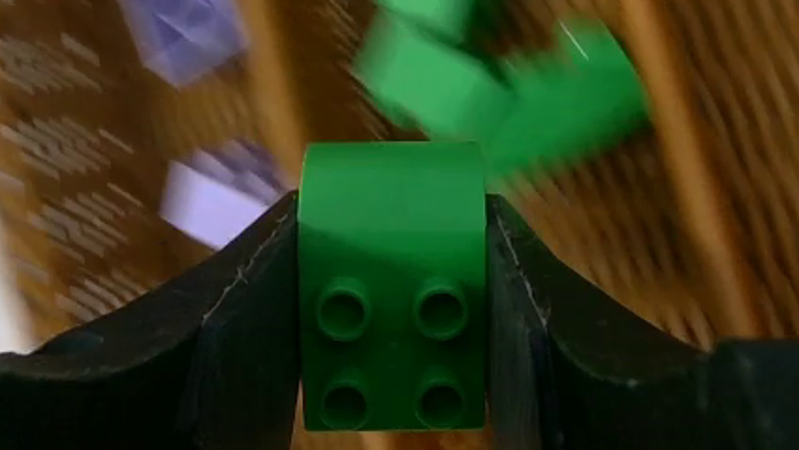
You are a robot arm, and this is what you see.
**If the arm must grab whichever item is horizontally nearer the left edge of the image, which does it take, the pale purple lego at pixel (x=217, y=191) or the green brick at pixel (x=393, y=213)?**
the pale purple lego

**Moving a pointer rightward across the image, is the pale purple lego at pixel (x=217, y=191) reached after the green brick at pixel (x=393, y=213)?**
no

